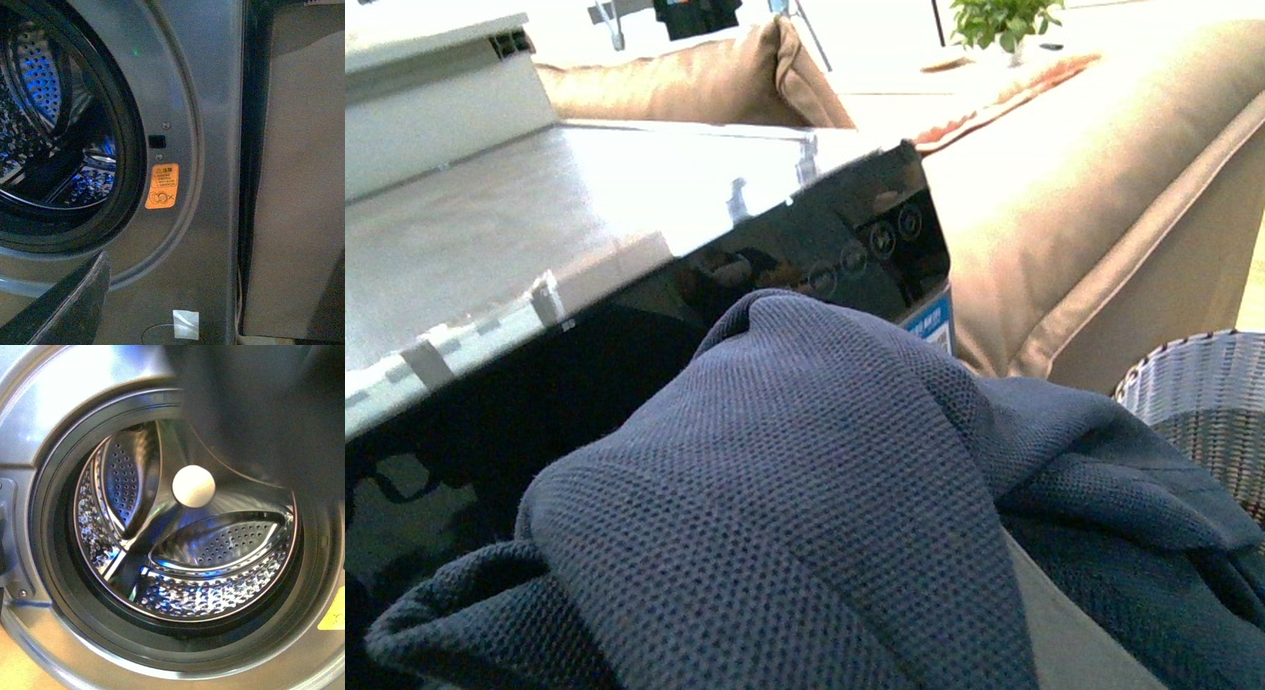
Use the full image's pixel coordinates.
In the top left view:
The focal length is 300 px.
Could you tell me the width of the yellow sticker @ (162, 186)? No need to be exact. 3 centimetres
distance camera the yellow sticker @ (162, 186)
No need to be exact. 35 centimetres
